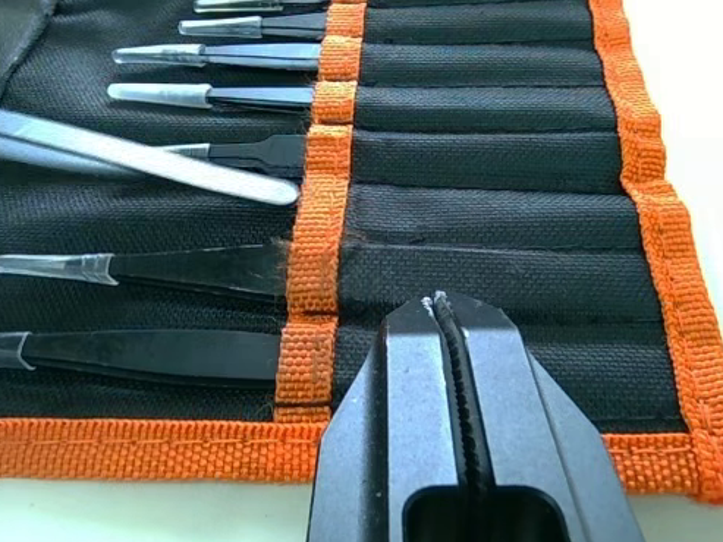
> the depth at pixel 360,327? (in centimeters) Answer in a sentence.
In this image, the depth of pixel 360,327 is roughly 11.0 cm.
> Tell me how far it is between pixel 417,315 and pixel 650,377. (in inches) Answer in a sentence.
Pixel 417,315 and pixel 650,377 sit about 1.8 in from each other.
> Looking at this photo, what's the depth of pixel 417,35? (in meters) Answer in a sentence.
Seen from the camera, pixel 417,35 lies at a depth of 0.153 m.
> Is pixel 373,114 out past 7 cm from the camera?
yes
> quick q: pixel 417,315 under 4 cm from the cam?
no
